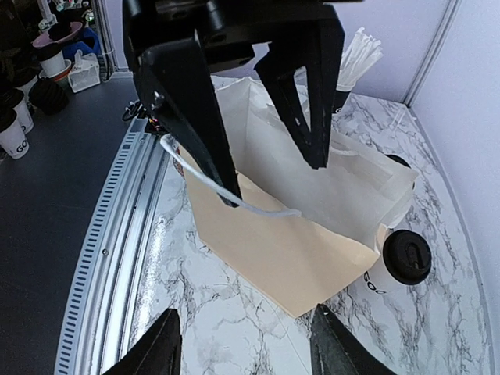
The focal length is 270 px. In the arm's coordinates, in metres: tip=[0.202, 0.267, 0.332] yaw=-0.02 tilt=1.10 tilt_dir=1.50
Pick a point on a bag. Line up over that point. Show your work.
Bag: pixel (299, 259)
Spot straight below the gripper: (224, 350)
Error right in the image: about 0.063 m
Error up in the image: about 0.074 m
Image right, in the arm's axes = (cos(yaw), sin(yaw)) = (cos(-0.02), sin(-0.02)) = (1.000, -0.020)
Image up, in the arm's axes = (-sin(yaw), cos(yaw)) = (0.020, 1.000)
Move = error right * image right + error up * image up = 0.063 * (1.000, -0.020) + 0.074 * (0.020, 1.000) = (0.064, 0.073) m
Goal = tip + move = (0.202, 0.267) + (0.064, 0.073) = (0.266, 0.340) m
Length of the move = sqrt(0.064^2 + 0.073^2) = 0.097 m
Lined up to begin with (within 0.02 m)? 0.097 >= 0.02, so no
